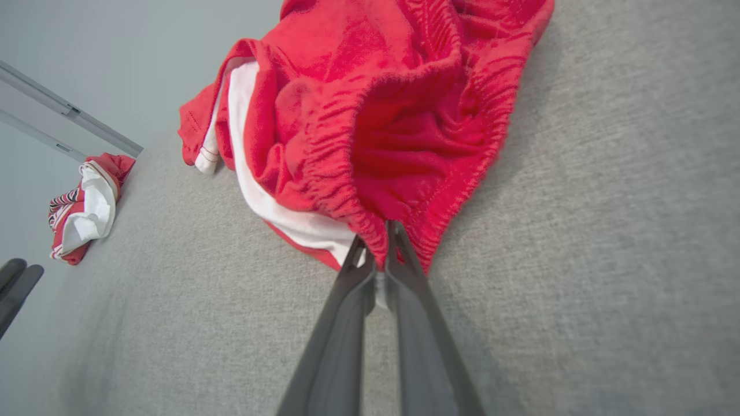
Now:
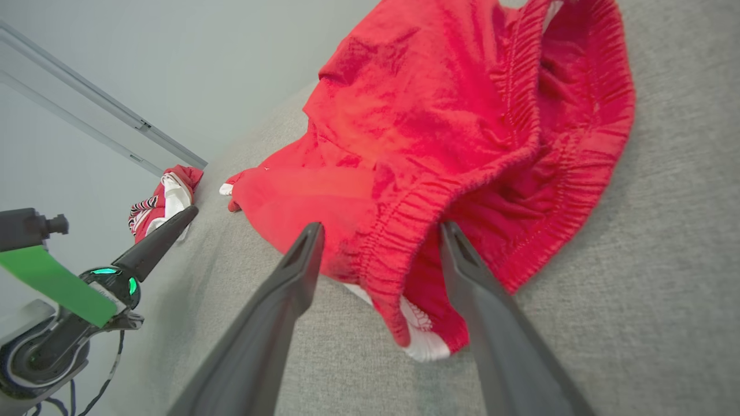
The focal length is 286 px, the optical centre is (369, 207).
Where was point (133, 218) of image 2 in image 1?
[53, 215]
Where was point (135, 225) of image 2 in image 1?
[55, 222]
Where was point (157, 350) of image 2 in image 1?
[76, 363]
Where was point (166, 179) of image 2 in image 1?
[85, 168]
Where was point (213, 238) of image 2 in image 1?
[135, 233]
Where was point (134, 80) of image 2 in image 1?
[56, 59]
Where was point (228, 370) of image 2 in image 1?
on the gripper
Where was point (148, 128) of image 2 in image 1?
[77, 114]
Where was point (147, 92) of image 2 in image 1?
[72, 73]
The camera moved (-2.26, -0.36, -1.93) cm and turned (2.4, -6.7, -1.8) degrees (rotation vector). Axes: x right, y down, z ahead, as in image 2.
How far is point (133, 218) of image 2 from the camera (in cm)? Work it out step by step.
In image 1: (53, 215)
Lens distortion: too large to triangulate
Depth ≈ 50.1 cm
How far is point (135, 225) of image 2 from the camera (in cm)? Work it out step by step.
In image 1: (55, 222)
Lens distortion: too large to triangulate
Depth ≈ 47.8 cm
